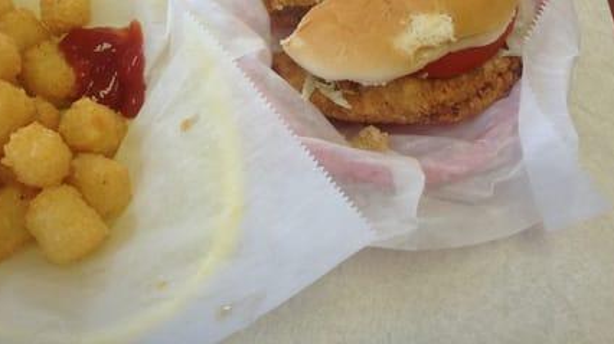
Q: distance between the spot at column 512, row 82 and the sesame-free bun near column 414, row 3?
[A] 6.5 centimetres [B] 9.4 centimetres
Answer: A
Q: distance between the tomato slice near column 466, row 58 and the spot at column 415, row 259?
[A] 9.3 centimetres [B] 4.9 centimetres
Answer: A
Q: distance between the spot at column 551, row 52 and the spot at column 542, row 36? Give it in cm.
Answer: 1.0 centimetres
